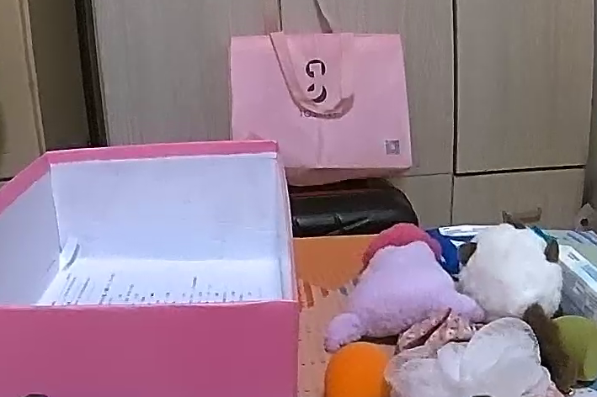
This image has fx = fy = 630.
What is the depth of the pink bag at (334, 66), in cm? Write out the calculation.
True span ~ 31.5 cm
Edge pixels: (230, 74), (403, 61)
Apparent span = sqrt((403 - 230)**2 + (74 - 61)**2) = 173 px
Depth = focal length * true span / apparent span = 630 * 31.5 / 173 = 114.7 cm
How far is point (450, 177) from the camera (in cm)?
129.1
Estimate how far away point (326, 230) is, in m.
1.066
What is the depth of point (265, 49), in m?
1.098
